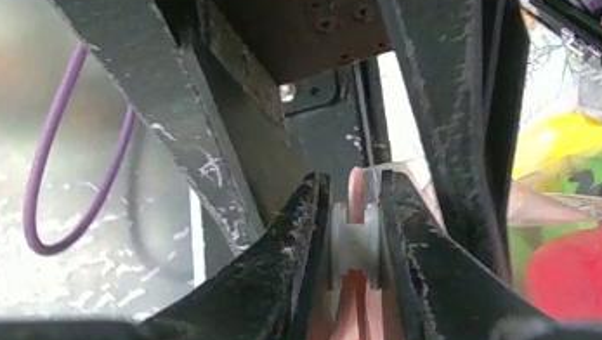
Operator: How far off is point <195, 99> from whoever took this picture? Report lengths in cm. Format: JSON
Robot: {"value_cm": 14.1}
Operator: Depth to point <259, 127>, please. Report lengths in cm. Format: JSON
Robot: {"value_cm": 16.2}
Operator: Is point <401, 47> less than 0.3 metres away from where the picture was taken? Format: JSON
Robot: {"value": true}
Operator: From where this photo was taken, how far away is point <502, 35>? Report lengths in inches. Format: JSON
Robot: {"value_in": 6.6}
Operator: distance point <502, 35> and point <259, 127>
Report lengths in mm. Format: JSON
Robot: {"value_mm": 60}
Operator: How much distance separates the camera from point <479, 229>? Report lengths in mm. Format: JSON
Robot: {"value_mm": 139}
